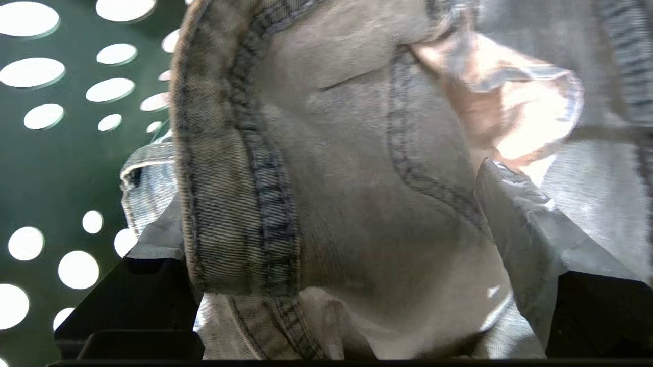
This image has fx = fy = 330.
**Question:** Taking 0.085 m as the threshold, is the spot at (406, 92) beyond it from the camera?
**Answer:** yes

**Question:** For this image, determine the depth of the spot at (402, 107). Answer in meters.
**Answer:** 0.131 m

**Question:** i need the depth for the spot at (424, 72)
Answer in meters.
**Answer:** 0.137 m

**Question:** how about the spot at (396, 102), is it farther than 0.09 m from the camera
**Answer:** yes

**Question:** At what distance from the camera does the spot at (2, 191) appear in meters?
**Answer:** 0.135 m

